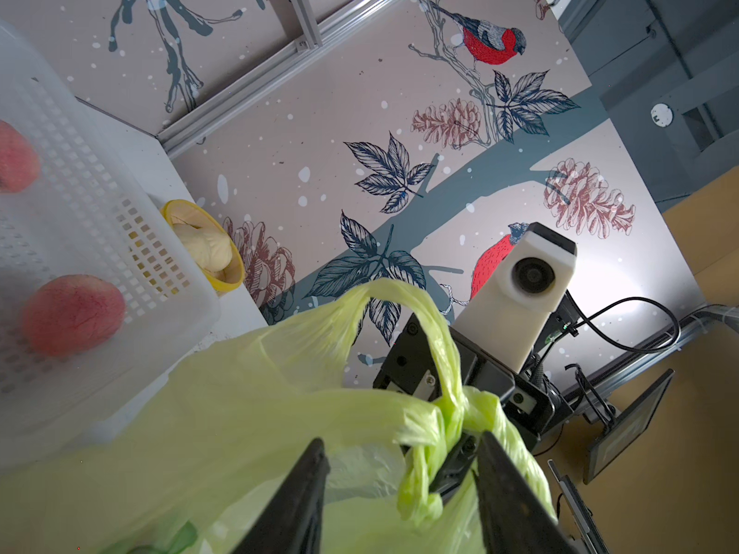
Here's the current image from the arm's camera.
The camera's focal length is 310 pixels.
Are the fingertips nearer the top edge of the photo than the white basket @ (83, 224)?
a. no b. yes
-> a.
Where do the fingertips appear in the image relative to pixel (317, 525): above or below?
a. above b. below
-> a.
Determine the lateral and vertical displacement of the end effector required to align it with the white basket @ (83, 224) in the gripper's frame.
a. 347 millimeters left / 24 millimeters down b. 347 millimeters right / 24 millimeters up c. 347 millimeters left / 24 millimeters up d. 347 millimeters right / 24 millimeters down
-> a.
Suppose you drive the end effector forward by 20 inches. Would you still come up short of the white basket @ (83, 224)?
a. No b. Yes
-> a.
